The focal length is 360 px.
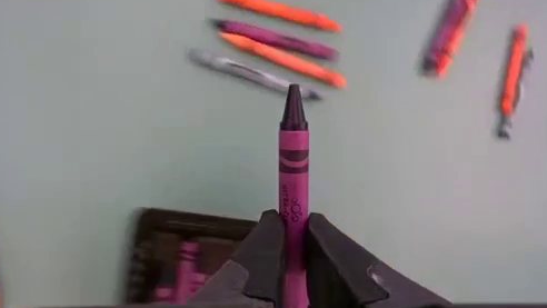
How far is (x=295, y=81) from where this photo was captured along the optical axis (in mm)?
275

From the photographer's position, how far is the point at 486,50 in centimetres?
36.1

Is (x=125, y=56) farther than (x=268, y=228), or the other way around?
(x=125, y=56)

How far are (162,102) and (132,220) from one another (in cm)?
8.0

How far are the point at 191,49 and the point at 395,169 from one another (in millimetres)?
188

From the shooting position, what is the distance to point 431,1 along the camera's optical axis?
0.344m

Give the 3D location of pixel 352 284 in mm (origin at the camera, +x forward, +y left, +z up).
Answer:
(64, -14, -23)

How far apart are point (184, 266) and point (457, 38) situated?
0.311 metres

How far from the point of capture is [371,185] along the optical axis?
295 mm

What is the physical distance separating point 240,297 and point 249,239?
0.028m

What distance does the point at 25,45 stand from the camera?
0.697 feet

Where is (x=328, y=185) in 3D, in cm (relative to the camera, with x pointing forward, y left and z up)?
(27.9, -4.2, -2.4)

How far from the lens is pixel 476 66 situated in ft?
1.167

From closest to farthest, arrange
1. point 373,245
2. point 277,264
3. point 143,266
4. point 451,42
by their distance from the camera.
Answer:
point 277,264 < point 143,266 < point 373,245 < point 451,42

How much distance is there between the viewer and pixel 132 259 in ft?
0.677

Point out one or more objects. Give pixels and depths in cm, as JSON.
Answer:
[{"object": "purple crayon", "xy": [291, 160], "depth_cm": 10.3}]

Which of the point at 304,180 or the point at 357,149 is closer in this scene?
the point at 304,180

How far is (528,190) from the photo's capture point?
36.5 cm
